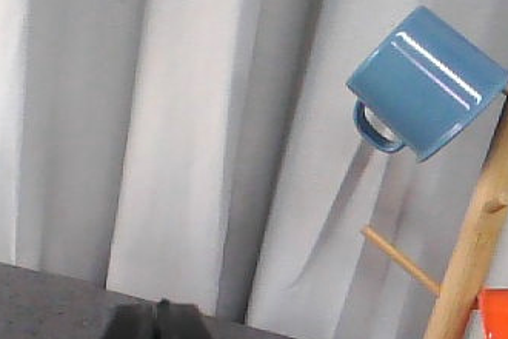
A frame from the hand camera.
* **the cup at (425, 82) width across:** 0.07 m
